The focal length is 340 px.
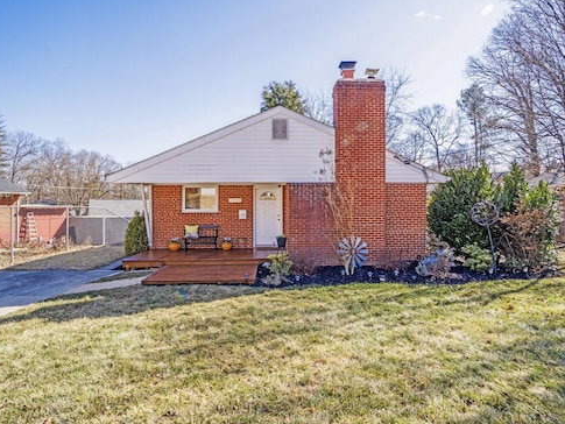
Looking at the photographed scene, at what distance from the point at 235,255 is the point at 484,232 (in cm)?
666

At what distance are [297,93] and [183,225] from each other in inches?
614

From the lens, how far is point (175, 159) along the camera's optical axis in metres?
9.49

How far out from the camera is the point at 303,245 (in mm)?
9104

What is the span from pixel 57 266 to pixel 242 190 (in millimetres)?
5952

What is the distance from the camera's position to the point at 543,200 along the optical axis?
28.2ft

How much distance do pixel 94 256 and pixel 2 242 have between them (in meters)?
7.13

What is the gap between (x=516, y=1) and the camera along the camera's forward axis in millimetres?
12719

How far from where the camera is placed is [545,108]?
13.0 m

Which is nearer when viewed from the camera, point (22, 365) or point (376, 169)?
point (22, 365)

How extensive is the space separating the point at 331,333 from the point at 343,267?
14.3 feet

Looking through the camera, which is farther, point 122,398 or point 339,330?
point 339,330

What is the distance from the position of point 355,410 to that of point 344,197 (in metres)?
6.33

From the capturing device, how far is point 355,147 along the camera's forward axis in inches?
348

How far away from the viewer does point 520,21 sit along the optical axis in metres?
13.2

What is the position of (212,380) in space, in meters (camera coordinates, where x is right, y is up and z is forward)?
(-0.69, -1.66, 3.46)

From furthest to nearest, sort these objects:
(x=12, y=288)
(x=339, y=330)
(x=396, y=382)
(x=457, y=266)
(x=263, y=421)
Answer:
(x=457, y=266) > (x=12, y=288) > (x=339, y=330) > (x=396, y=382) > (x=263, y=421)

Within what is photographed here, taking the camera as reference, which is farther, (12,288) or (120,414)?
(12,288)

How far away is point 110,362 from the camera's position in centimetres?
387

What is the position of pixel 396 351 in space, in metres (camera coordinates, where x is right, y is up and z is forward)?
(1.35, -1.63, 4.07)

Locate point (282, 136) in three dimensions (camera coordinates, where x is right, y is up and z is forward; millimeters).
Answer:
(10, 2156, 9602)

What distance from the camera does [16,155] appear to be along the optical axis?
32.2 m

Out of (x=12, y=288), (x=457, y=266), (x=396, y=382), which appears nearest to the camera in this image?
(x=396, y=382)
